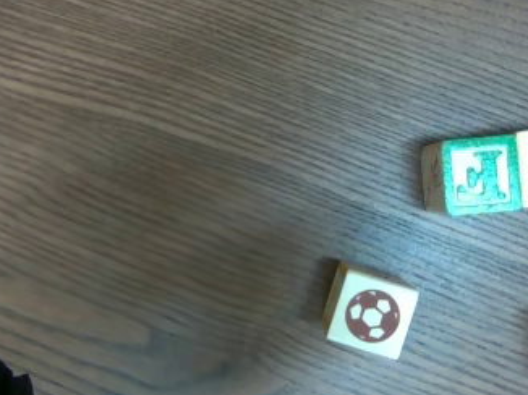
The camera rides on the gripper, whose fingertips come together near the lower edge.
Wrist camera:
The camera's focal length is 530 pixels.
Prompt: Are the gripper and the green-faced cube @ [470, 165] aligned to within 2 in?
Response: no

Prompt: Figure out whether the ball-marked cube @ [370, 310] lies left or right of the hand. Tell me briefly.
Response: The ball-marked cube @ [370, 310] is positioned to the gripper's right.

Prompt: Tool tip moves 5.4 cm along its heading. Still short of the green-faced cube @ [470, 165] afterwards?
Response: yes

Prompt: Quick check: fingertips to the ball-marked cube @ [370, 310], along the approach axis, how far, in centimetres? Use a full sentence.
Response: Counting only the direction the gripper points, the ball-marked cube @ [370, 310] is ahead of the jaw tips by 10.1 cm.

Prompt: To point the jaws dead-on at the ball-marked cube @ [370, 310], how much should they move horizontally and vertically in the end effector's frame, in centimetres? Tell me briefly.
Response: It's 4.0 cm right and 5.7 cm down.

